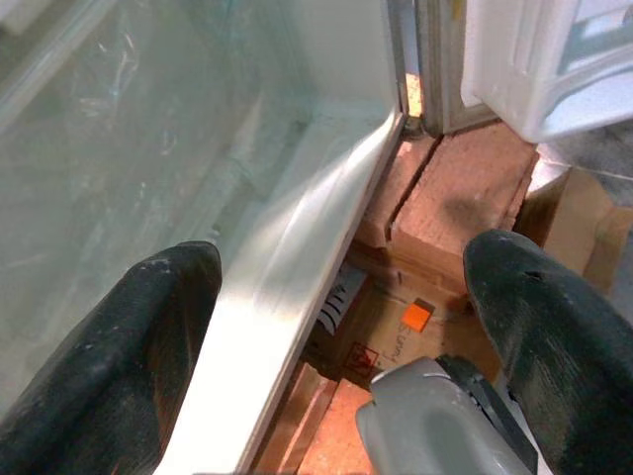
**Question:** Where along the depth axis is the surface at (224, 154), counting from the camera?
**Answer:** About 34.8 centimeters

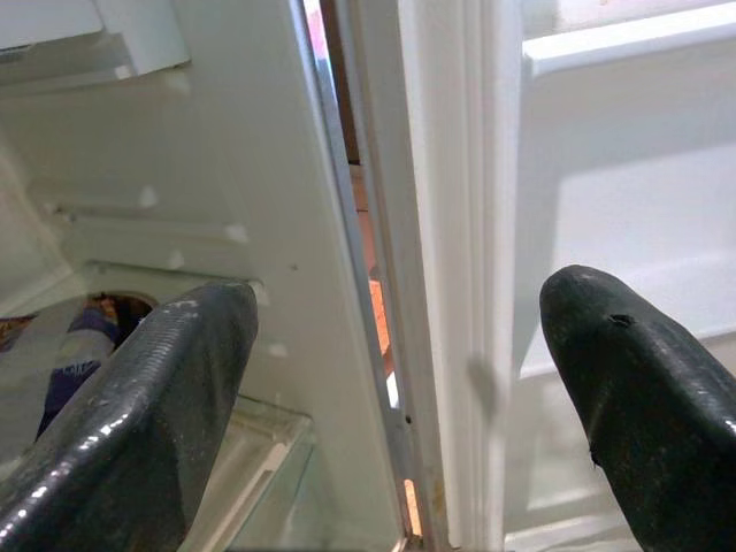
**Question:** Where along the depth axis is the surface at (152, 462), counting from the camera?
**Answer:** About 6.0 centimeters

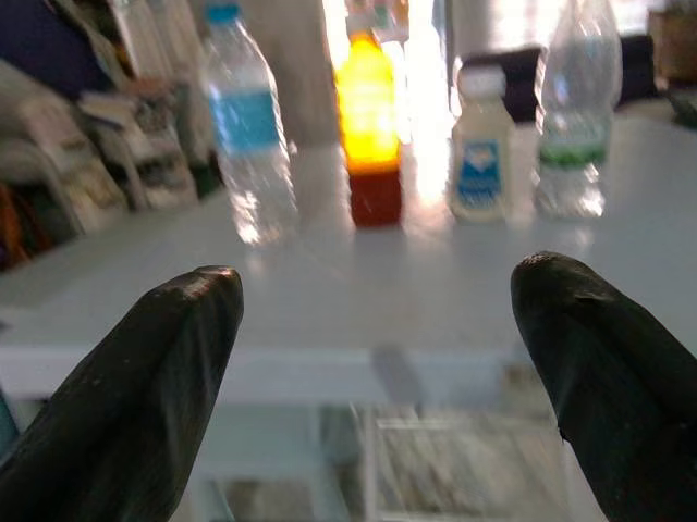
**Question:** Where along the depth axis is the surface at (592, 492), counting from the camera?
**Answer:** About 7.2 centimeters

